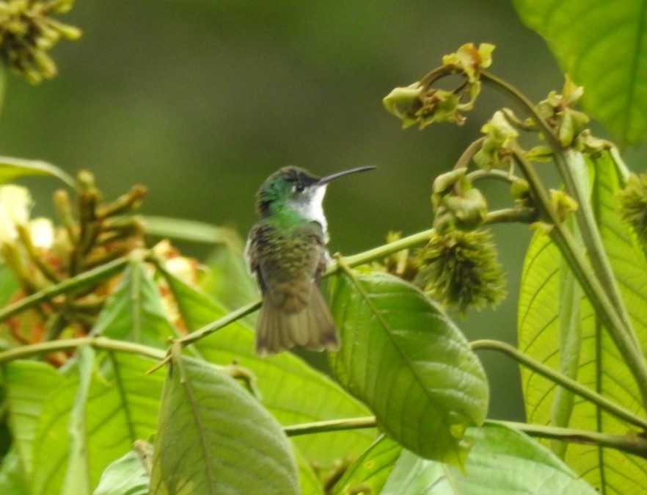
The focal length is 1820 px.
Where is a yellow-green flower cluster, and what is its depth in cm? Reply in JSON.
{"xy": [439, 99], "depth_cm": 56.3}
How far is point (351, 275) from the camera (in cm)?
58.0
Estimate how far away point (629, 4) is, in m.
0.54
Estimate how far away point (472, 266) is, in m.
0.60
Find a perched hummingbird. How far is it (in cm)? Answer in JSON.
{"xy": [292, 261], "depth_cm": 75.5}
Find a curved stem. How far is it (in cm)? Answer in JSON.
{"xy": [357, 261], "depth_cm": 57.3}
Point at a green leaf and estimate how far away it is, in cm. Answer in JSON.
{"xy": [277, 380], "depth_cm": 74.1}
